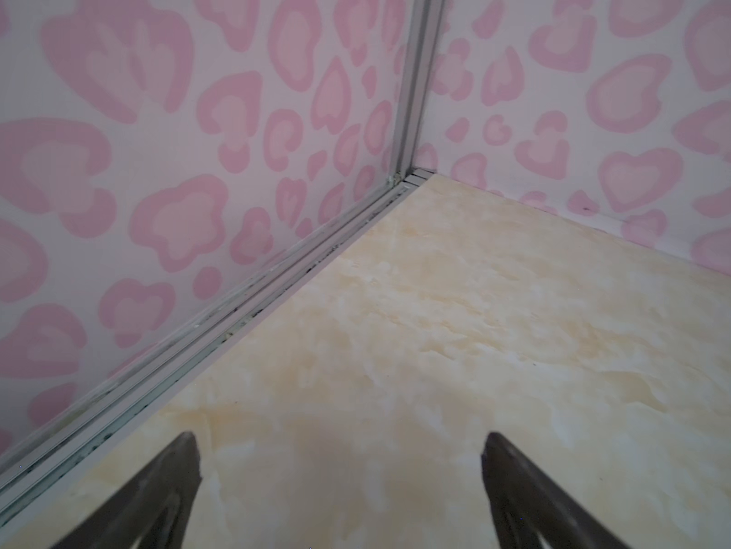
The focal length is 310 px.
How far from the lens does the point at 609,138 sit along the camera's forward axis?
40.0cm

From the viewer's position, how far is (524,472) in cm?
7.9

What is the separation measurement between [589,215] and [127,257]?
54.1 cm

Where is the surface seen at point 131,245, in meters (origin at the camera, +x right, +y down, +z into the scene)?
(-0.188, -0.022, 0.229)

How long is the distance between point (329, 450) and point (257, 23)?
1.013 feet

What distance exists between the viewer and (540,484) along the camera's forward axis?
75mm

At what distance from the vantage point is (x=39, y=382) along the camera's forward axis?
0.208 metres

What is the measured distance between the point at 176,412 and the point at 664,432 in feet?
1.109

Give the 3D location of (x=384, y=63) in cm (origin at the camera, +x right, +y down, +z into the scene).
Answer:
(2.2, -25.8, 40.6)

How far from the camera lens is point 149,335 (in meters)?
0.272

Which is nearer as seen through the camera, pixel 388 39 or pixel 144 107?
pixel 144 107

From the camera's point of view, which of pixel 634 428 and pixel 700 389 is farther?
pixel 700 389

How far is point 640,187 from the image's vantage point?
0.407 metres

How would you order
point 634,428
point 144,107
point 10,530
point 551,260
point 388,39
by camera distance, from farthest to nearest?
point 388,39 → point 551,260 → point 634,428 → point 144,107 → point 10,530

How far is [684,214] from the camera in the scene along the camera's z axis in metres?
0.399

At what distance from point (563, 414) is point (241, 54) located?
1.170 ft

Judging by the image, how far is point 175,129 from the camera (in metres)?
0.222
